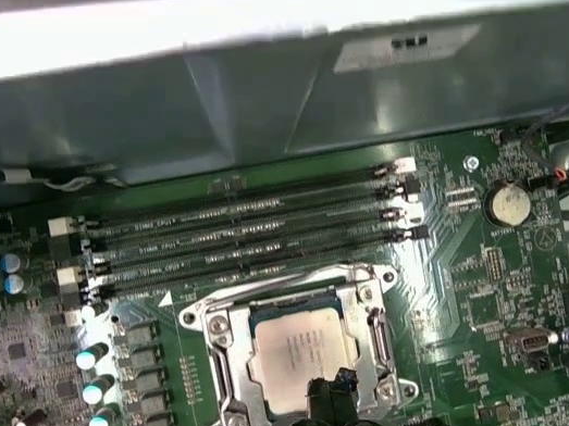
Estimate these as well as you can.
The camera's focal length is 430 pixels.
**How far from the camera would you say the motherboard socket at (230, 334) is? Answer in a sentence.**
The range from the camera to the motherboard socket at (230, 334) is 19.6 cm.

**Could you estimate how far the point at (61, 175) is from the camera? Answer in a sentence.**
Along the camera's viewing axis, the point at (61, 175) is 16.8 cm out.

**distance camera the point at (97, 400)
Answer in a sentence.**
Judging by eye, the point at (97, 400) is 18.4 cm from the camera.

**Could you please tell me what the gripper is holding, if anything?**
It doesn't appear to be holding anything

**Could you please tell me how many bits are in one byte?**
Eight bits

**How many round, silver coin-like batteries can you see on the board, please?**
One

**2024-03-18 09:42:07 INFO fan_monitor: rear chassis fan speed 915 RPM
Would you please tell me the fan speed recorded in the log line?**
915 RPM

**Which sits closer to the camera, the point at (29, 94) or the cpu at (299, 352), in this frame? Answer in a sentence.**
Comparing the point at (29, 94) and the cpu at (299, 352), the smaller distance from the camera belongs to the point at (29, 94).

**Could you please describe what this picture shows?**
It shows a close view from above of a green computer motherboard inside a metal case, with a processor held in a metal frame, long dark memory slots and various small components.

